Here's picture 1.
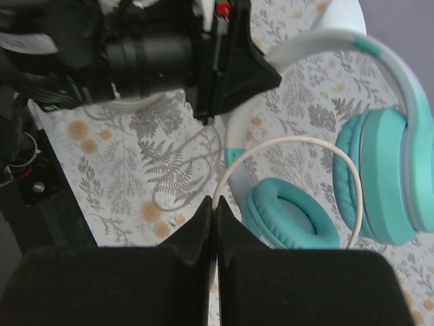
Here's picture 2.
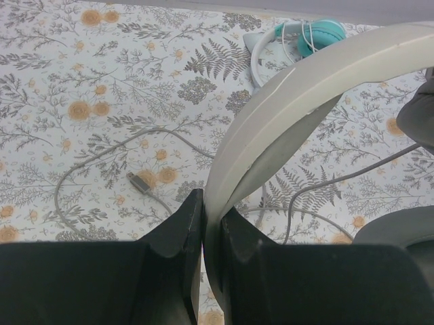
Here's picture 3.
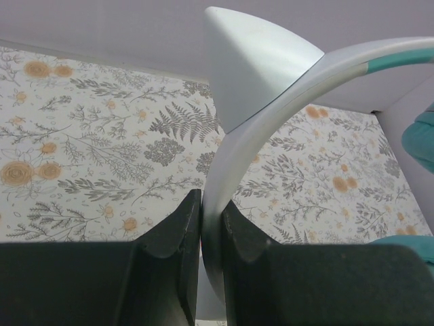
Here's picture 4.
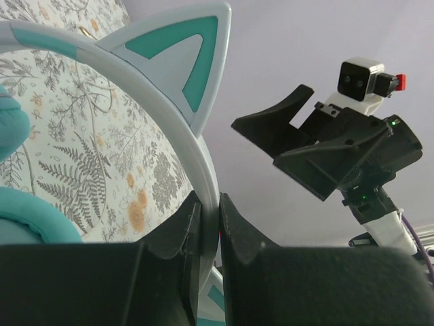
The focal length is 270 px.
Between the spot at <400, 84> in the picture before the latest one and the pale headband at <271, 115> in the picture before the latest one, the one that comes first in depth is the pale headband at <271, 115> in the picture before the latest one.
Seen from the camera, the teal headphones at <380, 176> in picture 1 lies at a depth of fifteen centimetres.
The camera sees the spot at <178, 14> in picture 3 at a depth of forty-nine centimetres.
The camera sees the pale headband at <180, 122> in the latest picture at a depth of eleven centimetres.
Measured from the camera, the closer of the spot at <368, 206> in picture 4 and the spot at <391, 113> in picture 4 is the spot at <368, 206> in picture 4.
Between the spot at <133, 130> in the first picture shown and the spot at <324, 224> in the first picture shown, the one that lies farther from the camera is the spot at <133, 130> in the first picture shown.
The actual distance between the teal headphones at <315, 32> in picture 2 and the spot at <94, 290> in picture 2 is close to fifty-five centimetres.
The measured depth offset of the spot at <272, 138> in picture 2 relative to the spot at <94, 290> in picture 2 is six centimetres.
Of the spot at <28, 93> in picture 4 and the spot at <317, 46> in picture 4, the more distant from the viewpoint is the spot at <317, 46> in picture 4.
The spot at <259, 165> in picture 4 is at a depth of eighty centimetres.
